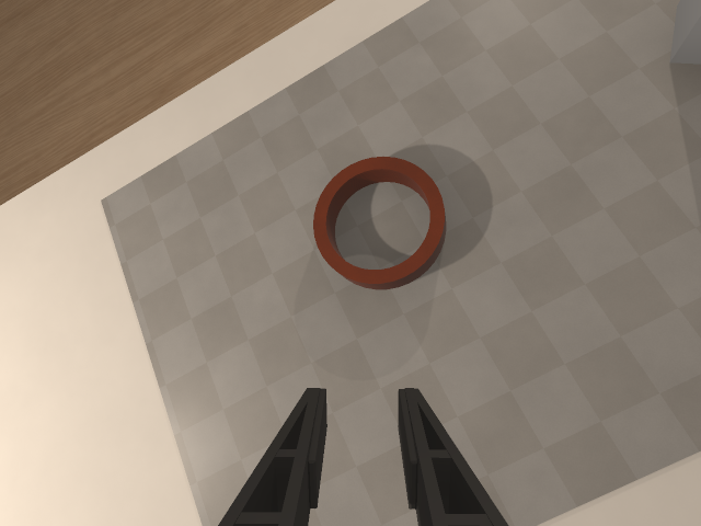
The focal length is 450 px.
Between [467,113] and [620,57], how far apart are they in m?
0.12

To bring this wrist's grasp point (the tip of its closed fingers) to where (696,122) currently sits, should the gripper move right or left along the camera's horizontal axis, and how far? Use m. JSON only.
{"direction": "right", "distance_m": 0.234}

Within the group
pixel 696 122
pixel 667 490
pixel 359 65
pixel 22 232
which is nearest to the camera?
pixel 667 490

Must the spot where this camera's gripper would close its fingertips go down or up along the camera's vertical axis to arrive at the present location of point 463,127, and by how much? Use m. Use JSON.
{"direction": "up", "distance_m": 0.137}

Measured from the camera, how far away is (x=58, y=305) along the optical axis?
0.41m

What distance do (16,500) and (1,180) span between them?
1.73m

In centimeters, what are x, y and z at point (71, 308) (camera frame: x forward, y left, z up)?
(40.0, 24.8, -4.0)

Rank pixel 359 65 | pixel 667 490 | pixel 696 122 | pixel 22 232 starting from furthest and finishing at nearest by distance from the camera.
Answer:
1. pixel 22 232
2. pixel 359 65
3. pixel 696 122
4. pixel 667 490

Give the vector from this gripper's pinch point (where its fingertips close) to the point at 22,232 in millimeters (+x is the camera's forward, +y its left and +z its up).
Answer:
(333, 320, 62)

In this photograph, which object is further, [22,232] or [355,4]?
[22,232]

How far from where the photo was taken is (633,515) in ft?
0.88

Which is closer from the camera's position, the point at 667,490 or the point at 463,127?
the point at 667,490

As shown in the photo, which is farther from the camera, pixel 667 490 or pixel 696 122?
pixel 696 122

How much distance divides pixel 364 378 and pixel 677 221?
23.4 centimetres

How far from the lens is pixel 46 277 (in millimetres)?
415

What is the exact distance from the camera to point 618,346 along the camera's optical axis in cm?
28.8

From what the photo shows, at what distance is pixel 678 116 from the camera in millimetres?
311

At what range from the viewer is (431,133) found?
1.160 ft

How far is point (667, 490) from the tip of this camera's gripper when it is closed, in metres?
0.27

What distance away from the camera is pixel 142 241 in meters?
0.40

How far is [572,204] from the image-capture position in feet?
1.03

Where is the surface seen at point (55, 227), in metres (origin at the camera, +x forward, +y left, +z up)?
(0.427, 0.280, 0.034)

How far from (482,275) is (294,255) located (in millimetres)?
145

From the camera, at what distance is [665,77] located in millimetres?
319

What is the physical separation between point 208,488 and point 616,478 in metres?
0.27

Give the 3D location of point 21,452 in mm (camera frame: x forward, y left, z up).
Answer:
(379, 277, -159)

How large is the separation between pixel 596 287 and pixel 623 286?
1.6 centimetres
